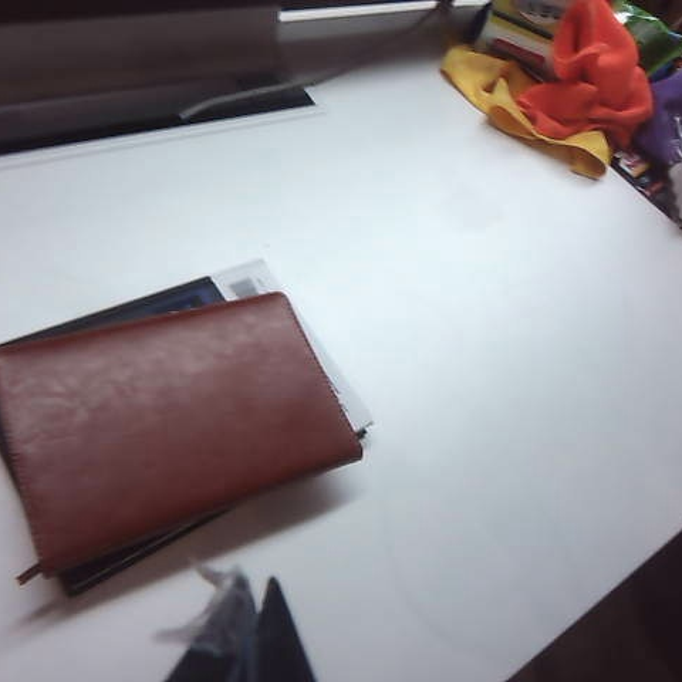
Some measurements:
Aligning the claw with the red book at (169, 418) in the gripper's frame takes 9.3 centimetres to the left and 17.6 centimetres down.
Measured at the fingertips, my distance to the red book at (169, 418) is 35.2 centimetres.
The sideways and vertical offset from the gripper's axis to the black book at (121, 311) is 14.4 centimetres to the left and 13.9 centimetres down.
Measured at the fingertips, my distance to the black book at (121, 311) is 42.8 centimetres.
